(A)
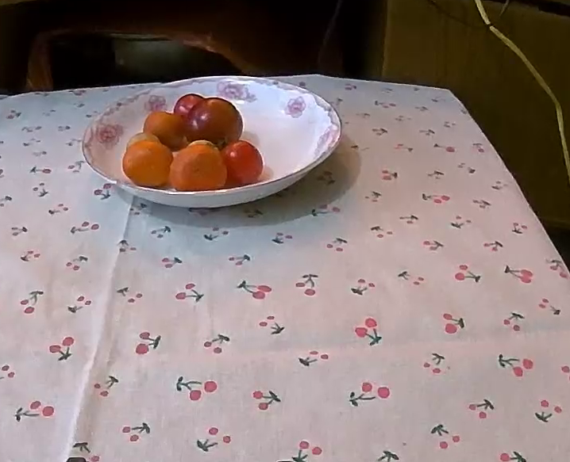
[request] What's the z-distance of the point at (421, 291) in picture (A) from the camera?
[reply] 32.1 centimetres
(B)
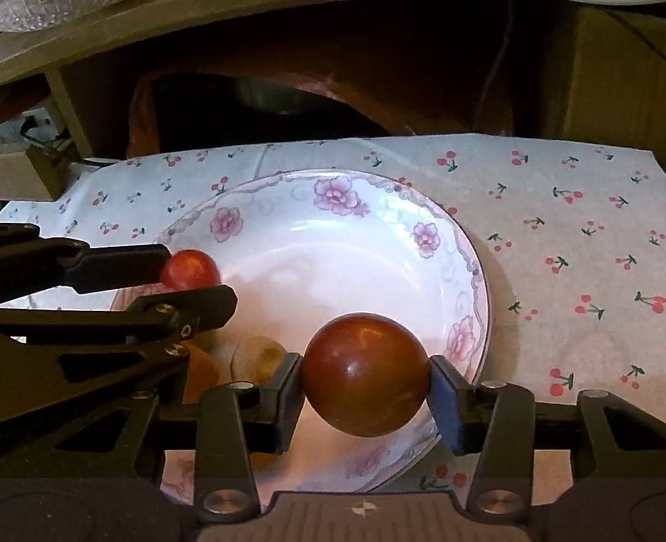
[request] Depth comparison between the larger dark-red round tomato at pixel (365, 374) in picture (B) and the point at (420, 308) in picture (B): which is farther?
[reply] the point at (420, 308) in picture (B)
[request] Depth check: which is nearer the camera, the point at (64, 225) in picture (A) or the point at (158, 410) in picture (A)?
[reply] the point at (158, 410) in picture (A)
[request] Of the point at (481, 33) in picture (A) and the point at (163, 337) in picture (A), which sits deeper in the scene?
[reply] the point at (481, 33) in picture (A)
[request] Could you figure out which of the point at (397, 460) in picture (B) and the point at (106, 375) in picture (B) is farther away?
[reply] the point at (397, 460) in picture (B)
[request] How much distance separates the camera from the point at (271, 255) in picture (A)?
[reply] 34.7 centimetres
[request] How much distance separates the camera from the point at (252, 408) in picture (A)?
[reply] 25.6 centimetres
